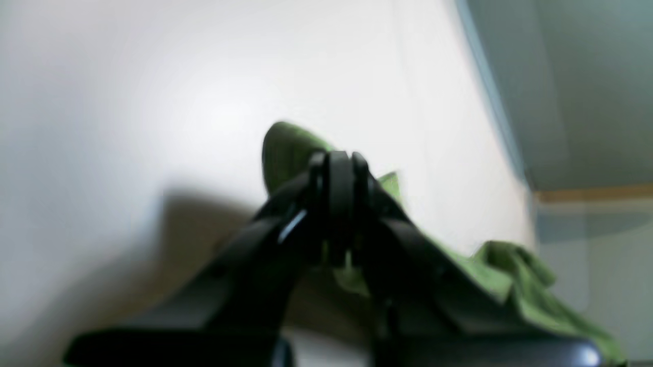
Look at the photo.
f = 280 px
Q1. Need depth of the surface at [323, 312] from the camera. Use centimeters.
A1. 21.4 cm.

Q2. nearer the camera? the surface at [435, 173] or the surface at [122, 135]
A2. The surface at [122, 135].

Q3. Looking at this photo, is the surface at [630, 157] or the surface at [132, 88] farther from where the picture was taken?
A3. The surface at [630, 157].

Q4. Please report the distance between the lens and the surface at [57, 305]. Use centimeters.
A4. 11.4 cm.

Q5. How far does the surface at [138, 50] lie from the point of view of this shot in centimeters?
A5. 15.1 cm.

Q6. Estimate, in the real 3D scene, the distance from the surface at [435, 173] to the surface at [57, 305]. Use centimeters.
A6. 36.9 cm.

